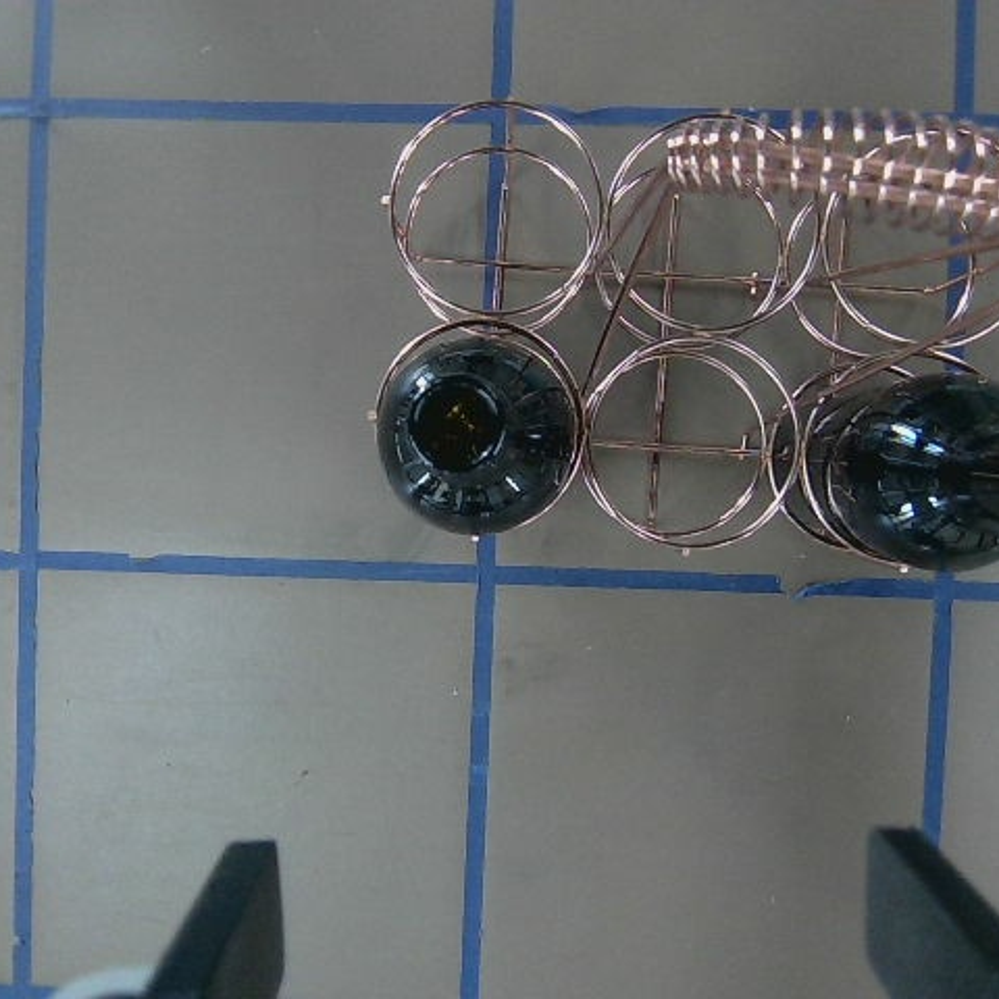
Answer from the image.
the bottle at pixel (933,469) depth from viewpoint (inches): 13
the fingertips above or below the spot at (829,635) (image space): below
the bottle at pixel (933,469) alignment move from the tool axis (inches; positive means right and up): [5, 2]
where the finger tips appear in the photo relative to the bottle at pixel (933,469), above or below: below
